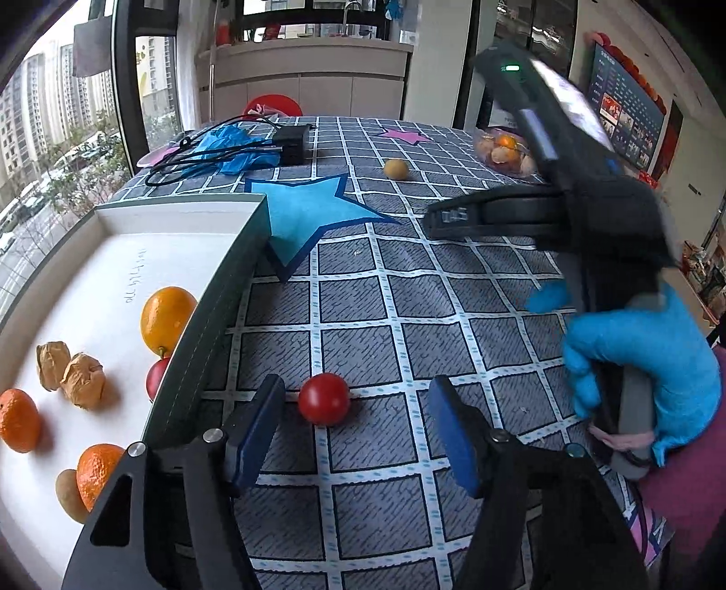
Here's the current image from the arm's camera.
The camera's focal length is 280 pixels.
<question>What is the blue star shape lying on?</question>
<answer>It is lying on the tablecloth.</answer>
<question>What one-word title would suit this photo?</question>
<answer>Fruit</answer>
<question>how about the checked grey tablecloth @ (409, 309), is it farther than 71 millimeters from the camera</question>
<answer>Yes.</answer>
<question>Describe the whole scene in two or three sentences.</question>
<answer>A small round red fruit sits between two dark gripper jaws on a grey checked tablecloth, beside a white tray holding orange fruits and papery husks. A blue-gloved hand on the right holds another black gripper-like device, and a blue star shape and a tangle of black cable lie further back. Behind the table are a kitchen counter, a screen on the wall and a window looking out on tall buildings.</answer>
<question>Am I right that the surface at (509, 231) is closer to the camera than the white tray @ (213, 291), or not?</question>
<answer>Yes.</answer>
